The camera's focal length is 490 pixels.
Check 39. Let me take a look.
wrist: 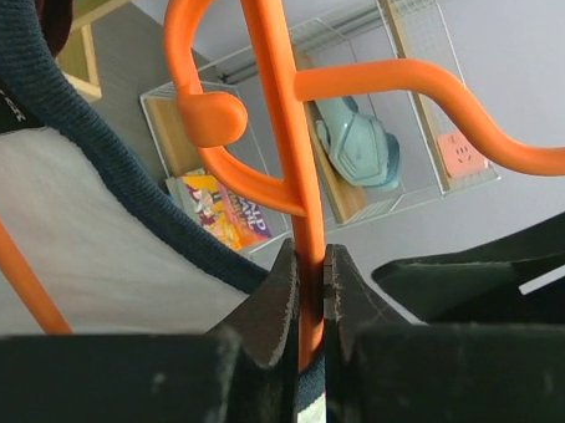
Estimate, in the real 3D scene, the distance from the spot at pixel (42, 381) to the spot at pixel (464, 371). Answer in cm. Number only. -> 2.8
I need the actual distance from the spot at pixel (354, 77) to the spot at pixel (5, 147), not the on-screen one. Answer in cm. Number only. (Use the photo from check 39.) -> 11.7
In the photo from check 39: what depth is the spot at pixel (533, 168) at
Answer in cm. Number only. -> 10.5
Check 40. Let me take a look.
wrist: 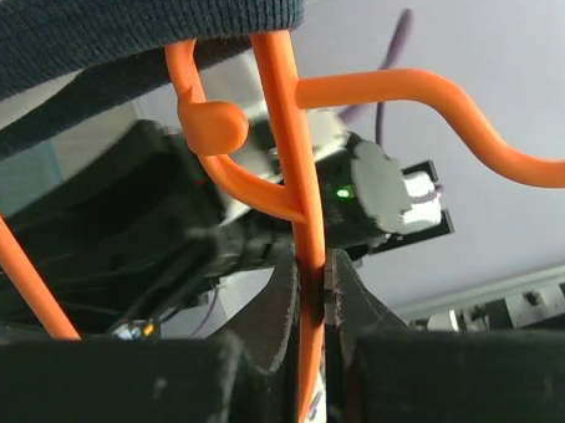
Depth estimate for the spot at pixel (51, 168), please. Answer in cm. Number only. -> 58.7
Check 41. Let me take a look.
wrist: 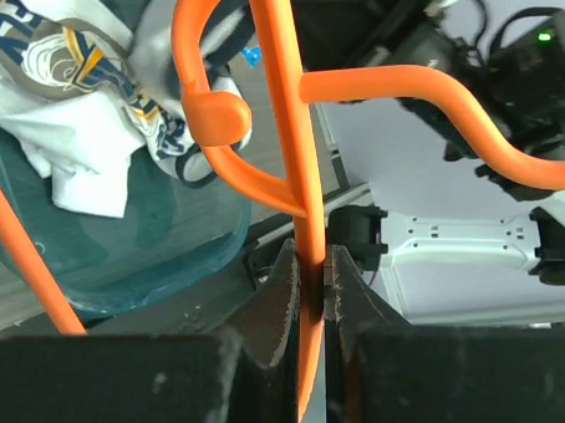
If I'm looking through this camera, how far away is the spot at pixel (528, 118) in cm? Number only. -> 33.3
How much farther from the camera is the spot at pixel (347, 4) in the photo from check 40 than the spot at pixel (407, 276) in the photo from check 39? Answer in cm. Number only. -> 64.4
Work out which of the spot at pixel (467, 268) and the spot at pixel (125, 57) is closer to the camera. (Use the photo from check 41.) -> spot at pixel (125, 57)
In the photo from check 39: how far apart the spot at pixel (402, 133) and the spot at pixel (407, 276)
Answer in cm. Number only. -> 69.0
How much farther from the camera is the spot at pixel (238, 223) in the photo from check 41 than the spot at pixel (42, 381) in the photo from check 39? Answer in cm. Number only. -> 47.5
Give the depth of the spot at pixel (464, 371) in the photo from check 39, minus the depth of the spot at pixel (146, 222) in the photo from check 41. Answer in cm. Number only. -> -48.1
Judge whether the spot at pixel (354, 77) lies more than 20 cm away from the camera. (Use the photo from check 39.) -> No
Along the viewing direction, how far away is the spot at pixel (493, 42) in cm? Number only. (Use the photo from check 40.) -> 80.1
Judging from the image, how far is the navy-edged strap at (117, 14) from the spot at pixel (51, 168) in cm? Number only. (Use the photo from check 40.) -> 55.3
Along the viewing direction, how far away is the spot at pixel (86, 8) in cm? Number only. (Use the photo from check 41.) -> 42.8
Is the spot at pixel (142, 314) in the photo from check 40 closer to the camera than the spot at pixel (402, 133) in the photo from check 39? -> Yes
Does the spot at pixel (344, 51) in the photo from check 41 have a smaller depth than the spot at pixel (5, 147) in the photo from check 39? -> No
